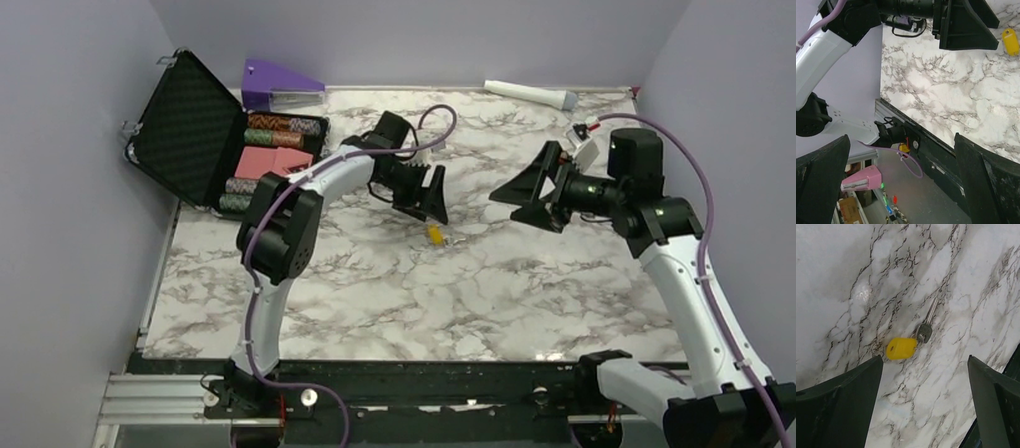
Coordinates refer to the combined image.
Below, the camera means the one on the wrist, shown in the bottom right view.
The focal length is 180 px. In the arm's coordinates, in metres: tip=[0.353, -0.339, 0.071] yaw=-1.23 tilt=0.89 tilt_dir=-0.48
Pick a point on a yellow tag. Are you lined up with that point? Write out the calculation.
Yellow tag: at (901, 348)
Where the gripper would land if lowered straight down: (900, 349)
Offset right in the picture: about 0.001 m
Offset up in the picture: about 0.000 m
Picture right, in the arm's axes = (cos(yaw), sin(yaw)) = (cos(-1.23), sin(-1.23)) = (0.334, -0.942)
Picture up, in the arm's axes = (-sin(yaw), cos(yaw)) = (0.942, 0.334)
Move = offset right * picture right + offset up * picture up = 0.001 * (0.334, -0.942) + 0.000 * (0.942, 0.334) = (0.000, -0.001) m
Target = tip + move = (0.353, -0.339) + (0.000, -0.001) = (0.353, -0.340) m
Length of the move = sqrt(0.000^2 + (-0.001)^2) = 0.001 m
Lined up (within 0.02 m)? 0.001 < 0.02, so yes
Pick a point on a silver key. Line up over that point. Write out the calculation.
Silver key: at (927, 324)
Where the gripper would land if lowered straight down: (900, 349)
Offset right in the picture: about 0.045 m
Offset up in the picture: about 0.015 m
Picture right, in the arm's axes = (cos(yaw), sin(yaw)) = (cos(-1.23), sin(-1.23)) = (0.334, -0.942)
Picture up, in the arm's axes = (-sin(yaw), cos(yaw)) = (0.942, 0.334)
Move = offset right * picture right + offset up * picture up = 0.045 * (0.334, -0.942) + 0.015 * (0.942, 0.334) = (0.029, -0.037) m
Target = tip + move = (0.353, -0.339) + (0.029, -0.037) = (0.382, -0.376) m
Length of the move = sqrt(0.029^2 + (-0.037)^2) = 0.047 m
Lined up before the move (within 0.02 m)? 0.047 >= 0.02, so no
